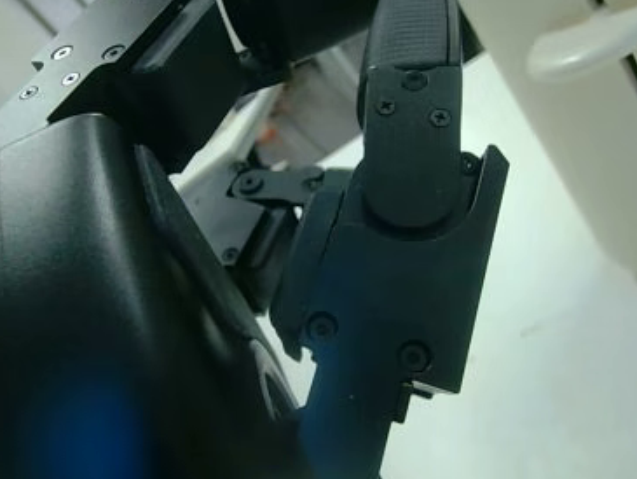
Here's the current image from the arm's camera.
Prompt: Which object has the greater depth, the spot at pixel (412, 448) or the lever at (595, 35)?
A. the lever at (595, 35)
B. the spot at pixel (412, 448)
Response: B. the spot at pixel (412, 448)

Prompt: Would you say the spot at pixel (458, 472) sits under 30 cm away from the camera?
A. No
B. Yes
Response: B. Yes

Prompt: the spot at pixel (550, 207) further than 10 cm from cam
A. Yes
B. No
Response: A. Yes

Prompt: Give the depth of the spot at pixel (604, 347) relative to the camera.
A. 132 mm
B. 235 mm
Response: B. 235 mm

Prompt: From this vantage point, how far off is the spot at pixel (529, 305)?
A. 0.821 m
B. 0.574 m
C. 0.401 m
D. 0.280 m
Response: D. 0.280 m

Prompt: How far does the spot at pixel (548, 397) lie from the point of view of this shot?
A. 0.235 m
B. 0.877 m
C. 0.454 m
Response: A. 0.235 m

